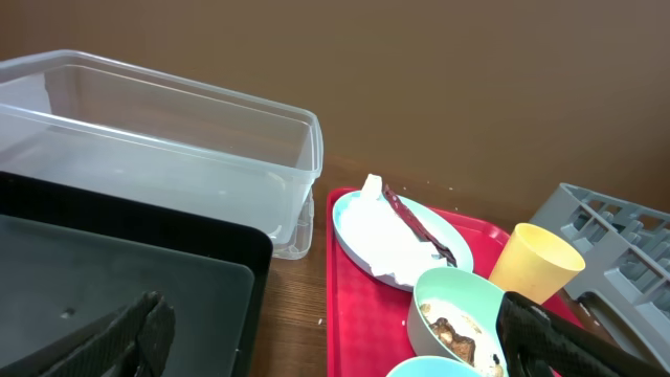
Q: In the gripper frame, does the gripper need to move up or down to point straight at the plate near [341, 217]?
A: Down.
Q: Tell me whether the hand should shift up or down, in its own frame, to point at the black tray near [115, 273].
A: Down.
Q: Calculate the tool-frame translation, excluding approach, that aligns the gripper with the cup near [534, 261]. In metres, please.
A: 0.207 m to the right, then 0.149 m down.
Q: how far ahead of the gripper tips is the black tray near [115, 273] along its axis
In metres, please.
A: 0.148 m.
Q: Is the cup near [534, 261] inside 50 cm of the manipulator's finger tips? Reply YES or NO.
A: YES.
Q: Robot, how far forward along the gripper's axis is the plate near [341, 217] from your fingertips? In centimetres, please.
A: 29.6 cm.
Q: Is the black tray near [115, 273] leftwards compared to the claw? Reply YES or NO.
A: YES.
